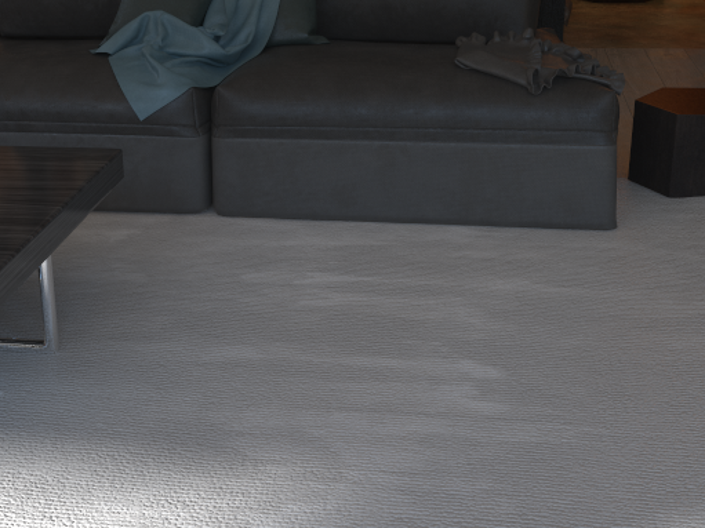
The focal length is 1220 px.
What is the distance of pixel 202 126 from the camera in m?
3.22

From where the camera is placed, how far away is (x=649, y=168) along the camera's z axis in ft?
11.4

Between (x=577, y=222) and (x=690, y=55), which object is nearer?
(x=577, y=222)

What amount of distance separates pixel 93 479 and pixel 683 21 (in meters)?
7.22

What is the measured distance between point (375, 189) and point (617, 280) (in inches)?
26.3

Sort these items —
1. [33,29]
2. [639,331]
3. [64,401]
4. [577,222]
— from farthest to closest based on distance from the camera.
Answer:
[33,29], [577,222], [639,331], [64,401]

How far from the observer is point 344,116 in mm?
3124

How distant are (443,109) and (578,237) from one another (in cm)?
46

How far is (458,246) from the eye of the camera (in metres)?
3.05

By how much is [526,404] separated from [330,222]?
3.52 feet

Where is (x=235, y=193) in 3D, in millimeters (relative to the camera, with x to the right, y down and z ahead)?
(-310, -186, 3218)

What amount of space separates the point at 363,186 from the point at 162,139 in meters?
0.55

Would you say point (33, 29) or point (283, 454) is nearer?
point (283, 454)

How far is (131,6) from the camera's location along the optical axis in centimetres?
345

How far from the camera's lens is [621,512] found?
195cm

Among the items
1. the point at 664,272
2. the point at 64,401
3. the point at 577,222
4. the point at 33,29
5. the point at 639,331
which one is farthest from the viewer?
the point at 33,29

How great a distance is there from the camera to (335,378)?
237cm

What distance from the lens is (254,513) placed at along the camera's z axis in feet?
6.28

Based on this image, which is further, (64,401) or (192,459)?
(64,401)

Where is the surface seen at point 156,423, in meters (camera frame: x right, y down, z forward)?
(-0.35, 0.29, 2.18)

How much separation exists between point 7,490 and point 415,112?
1.55 m

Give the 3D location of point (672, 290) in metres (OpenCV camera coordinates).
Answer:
(0.70, 0.06, 2.80)

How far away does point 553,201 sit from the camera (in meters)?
3.14
